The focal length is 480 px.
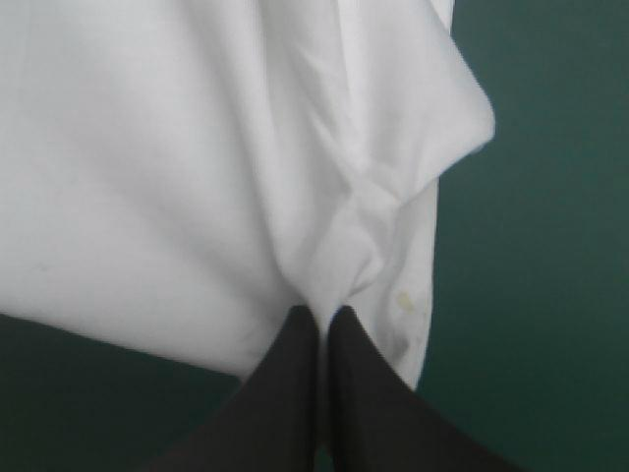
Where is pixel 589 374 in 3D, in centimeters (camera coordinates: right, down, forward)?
(12.6, 7.3, 22.4)

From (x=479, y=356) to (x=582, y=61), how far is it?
0.13 metres

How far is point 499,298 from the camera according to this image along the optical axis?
8.62 inches

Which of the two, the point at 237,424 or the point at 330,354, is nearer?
the point at 237,424

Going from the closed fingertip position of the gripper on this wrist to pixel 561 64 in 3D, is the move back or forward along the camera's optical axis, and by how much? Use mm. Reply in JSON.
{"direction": "forward", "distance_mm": 78}

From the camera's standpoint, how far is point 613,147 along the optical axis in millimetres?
207

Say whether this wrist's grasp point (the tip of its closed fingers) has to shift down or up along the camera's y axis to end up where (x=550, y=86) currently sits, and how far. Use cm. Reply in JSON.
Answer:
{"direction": "up", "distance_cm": 8.4}

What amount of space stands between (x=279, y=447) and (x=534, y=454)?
212mm

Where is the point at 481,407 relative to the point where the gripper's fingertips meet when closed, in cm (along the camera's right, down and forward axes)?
(7.7, 5.9, 10.6)

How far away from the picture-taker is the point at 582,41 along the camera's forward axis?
0.652 ft

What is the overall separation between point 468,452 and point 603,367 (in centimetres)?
19.9

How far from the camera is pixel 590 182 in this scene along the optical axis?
20.9cm

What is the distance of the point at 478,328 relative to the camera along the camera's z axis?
0.22 metres

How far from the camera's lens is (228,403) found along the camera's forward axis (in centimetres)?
7.7

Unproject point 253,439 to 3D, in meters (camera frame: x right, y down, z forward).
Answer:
(-0.008, 0.031, 0.067)

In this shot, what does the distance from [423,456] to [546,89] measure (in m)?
0.18

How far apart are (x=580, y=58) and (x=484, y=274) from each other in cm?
9.8

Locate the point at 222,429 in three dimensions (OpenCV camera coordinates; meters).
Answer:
(-0.013, 0.031, 0.070)

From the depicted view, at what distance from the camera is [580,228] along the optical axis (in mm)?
213

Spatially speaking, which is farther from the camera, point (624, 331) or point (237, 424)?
point (624, 331)

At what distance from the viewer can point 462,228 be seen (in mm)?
215

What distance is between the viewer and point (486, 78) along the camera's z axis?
202 millimetres

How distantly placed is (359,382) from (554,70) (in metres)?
0.17

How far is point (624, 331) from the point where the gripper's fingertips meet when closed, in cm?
17.1

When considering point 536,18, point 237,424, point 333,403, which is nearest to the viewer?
point 237,424

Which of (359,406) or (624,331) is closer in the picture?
(359,406)

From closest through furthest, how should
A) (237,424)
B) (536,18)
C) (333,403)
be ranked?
(237,424) < (333,403) < (536,18)
